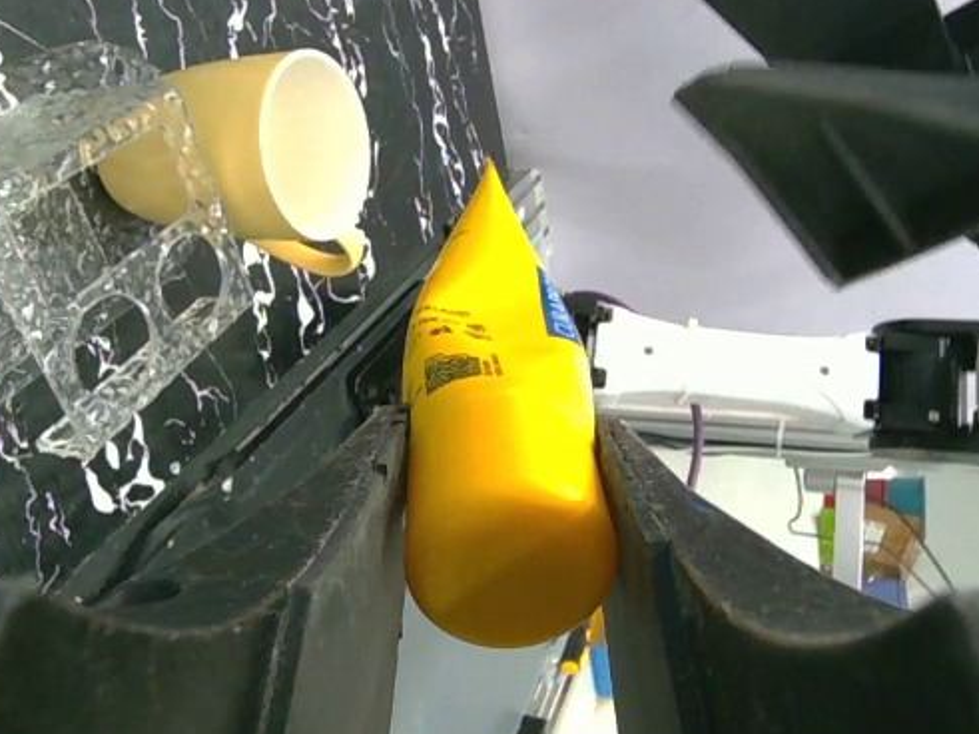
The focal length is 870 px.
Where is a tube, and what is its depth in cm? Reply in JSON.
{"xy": [493, 429], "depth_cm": 12.6}
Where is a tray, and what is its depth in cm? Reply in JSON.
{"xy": [4, 232], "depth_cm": 25.9}
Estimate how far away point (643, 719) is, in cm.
8.6
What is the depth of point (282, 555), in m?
0.081
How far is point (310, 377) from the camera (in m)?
0.552
